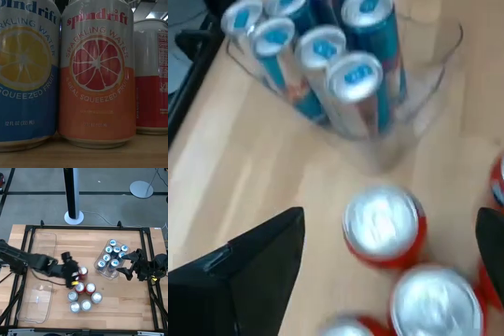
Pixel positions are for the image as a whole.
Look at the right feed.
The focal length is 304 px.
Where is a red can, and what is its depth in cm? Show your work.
Pixel: (382, 227)
Edges: (342, 223), (426, 231)
Size in pixels = sqrt((426 - 342)**2 + (231 - 223)**2) = 84 px
Physical size ~ 6.0 cm
Depth = focal length * physical size / size in pixels = 304 * 6.0 / 84 = 21.7 cm
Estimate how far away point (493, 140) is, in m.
0.349
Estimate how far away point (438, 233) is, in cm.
32.1
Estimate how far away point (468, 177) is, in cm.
33.8
